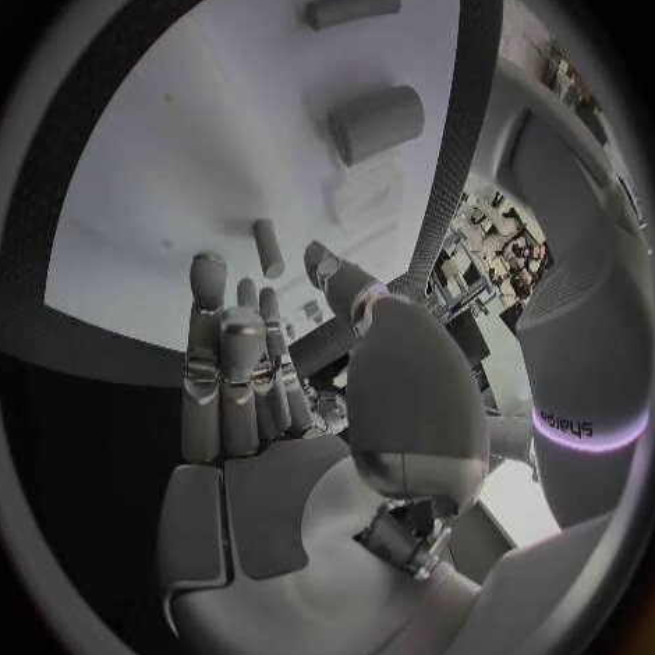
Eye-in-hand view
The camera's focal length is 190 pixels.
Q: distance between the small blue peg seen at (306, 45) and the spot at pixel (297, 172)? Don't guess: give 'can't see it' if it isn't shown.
can't see it
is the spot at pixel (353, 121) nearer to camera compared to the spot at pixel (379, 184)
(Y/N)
Y
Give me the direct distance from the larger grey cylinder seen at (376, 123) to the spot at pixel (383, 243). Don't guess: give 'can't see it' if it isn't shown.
Approx. 16.4cm
